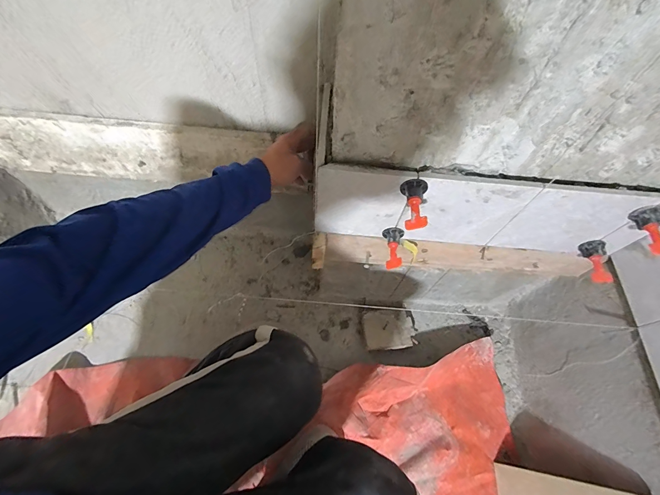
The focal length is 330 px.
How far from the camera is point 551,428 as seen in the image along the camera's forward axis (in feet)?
2.145

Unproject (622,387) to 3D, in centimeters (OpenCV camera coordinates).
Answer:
(45.8, 21.9, 51.2)

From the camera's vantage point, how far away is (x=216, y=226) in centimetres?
44.1

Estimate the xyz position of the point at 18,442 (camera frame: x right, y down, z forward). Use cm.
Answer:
(-35.6, 22.3, 37.4)

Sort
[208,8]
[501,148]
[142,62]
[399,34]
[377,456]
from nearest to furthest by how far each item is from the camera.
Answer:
[399,34]
[377,456]
[501,148]
[208,8]
[142,62]

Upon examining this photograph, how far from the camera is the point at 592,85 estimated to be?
29.7cm

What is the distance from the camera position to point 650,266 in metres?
0.463

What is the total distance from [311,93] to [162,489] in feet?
1.816

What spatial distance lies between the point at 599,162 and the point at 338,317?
2.045 feet

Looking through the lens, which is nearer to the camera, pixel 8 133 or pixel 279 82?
pixel 279 82

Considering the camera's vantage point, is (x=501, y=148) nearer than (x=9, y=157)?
Yes

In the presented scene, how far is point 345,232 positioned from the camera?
0.515m

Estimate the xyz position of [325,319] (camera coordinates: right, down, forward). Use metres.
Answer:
(-0.011, 0.187, 0.852)

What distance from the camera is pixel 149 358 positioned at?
0.804 meters

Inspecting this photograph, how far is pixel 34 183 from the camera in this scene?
817 mm

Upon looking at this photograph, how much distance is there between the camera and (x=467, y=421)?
74.6 centimetres

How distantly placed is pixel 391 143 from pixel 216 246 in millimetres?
675

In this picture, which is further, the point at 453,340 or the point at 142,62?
the point at 453,340

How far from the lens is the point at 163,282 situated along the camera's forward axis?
34.00 inches

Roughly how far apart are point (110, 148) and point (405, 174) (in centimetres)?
59.4

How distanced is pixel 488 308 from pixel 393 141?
0.659 meters

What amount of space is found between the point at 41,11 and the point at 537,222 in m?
0.747

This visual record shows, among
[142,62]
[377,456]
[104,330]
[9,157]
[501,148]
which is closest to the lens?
[377,456]
